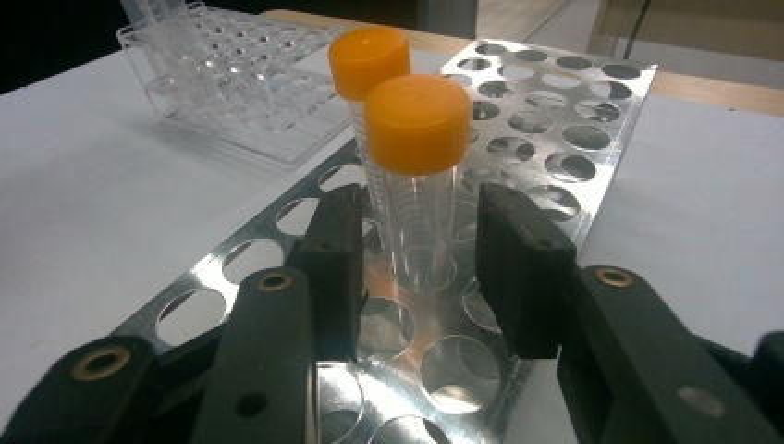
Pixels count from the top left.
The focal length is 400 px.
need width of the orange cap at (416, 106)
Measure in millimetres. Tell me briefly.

Close to 19 millimetres.

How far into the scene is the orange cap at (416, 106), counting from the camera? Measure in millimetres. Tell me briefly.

Maybe 76 millimetres.

